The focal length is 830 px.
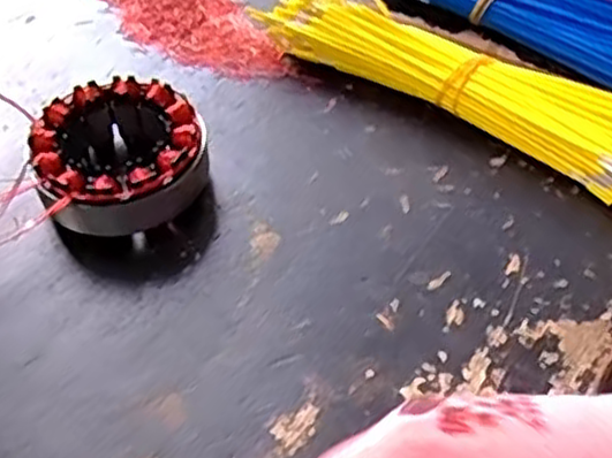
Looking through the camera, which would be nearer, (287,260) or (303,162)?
(287,260)

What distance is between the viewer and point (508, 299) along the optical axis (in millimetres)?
379

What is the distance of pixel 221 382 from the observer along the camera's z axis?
0.35m

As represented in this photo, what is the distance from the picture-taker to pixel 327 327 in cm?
37.0

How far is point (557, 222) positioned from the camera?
0.41m

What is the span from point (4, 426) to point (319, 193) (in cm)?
18.7

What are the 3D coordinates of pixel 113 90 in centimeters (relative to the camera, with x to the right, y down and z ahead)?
(-10.0, -7.3, 43.0)

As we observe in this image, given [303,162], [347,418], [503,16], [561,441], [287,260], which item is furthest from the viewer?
[503,16]

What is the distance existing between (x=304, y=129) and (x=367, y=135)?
0.03 metres

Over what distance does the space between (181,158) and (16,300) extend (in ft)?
0.34

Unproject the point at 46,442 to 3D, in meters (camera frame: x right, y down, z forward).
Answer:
(-0.107, 0.088, 0.337)

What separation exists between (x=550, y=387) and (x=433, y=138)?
6.22 inches

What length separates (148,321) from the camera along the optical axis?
375 mm

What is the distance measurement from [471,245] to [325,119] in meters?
0.12

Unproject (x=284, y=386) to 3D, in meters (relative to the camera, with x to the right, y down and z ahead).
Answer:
(-0.009, 0.067, 0.351)

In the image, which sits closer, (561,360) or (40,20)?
(561,360)

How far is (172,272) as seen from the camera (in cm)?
39.5

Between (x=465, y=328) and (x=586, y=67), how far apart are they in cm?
19.7

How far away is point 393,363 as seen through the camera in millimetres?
357

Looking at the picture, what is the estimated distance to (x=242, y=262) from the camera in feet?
1.30

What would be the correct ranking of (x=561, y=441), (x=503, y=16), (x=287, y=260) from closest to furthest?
(x=561, y=441)
(x=287, y=260)
(x=503, y=16)

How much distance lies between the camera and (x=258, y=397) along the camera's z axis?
1.141 feet

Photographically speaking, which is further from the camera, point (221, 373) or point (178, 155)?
point (178, 155)
